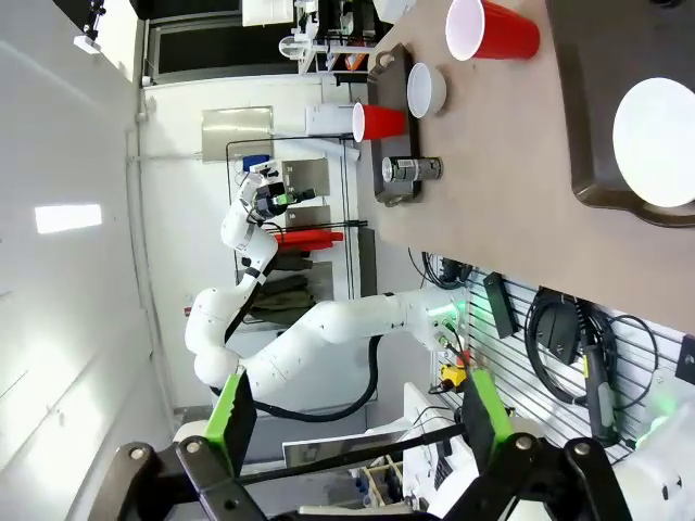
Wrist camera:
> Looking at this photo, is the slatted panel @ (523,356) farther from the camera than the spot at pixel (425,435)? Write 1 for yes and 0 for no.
1
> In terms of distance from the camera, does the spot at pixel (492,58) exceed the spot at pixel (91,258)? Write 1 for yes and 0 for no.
0
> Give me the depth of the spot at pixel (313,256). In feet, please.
14.6
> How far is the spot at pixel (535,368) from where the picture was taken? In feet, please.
2.4
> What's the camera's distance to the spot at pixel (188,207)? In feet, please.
13.5
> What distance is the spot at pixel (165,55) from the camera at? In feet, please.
13.6
